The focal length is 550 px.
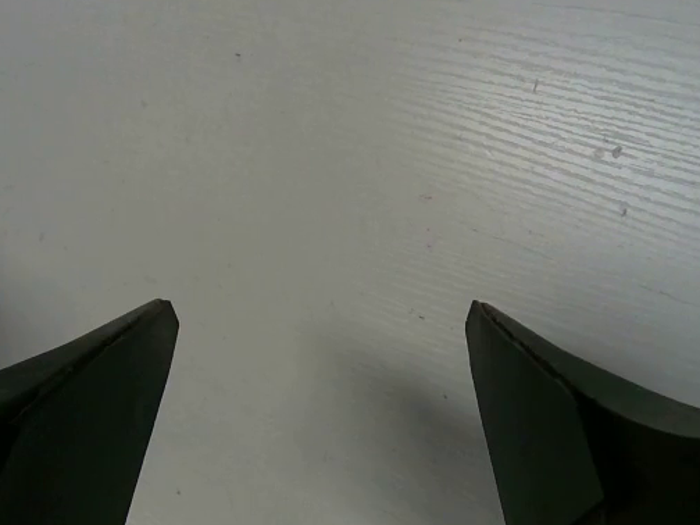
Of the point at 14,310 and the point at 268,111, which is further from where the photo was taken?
the point at 14,310

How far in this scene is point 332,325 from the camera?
259 mm

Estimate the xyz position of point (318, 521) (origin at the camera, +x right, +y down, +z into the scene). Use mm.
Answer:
(-15, 127, 267)

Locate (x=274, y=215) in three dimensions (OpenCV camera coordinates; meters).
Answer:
(-0.038, -0.023, 0.272)

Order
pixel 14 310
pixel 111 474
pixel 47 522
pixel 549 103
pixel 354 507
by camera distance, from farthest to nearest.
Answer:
pixel 14 310
pixel 354 507
pixel 549 103
pixel 111 474
pixel 47 522

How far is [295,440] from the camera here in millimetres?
271

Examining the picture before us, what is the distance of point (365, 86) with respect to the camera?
248 mm

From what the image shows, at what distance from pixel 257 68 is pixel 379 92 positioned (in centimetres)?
7.0

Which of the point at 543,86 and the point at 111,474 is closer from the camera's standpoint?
the point at 111,474

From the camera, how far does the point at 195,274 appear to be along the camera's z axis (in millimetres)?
297

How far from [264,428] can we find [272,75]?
0.587 ft

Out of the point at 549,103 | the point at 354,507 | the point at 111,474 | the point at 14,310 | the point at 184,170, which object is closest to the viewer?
the point at 111,474

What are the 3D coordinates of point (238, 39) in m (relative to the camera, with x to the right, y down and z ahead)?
(-0.058, -0.116, 0.278)

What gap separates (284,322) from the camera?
27.2 centimetres

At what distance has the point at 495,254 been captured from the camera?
22.5 cm

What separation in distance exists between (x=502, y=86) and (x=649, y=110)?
5.5cm

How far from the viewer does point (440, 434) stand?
9.36 inches

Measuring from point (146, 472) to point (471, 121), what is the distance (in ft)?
0.871

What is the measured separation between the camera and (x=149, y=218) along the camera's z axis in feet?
1.019

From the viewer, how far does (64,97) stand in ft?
1.118

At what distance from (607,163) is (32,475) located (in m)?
0.203

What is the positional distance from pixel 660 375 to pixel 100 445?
18.8 centimetres

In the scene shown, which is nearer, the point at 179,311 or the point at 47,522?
the point at 47,522
